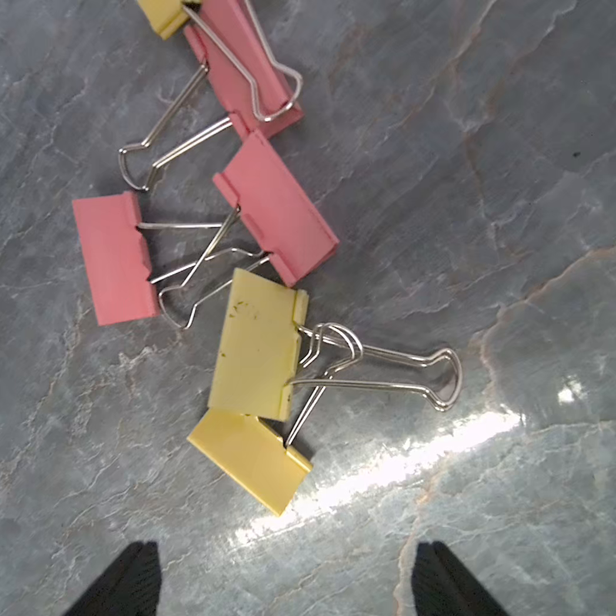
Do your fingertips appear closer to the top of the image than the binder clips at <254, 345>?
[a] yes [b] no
b

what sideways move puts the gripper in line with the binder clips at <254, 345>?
left 1.2 centimetres

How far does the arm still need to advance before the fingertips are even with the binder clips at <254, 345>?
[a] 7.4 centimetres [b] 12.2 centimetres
a

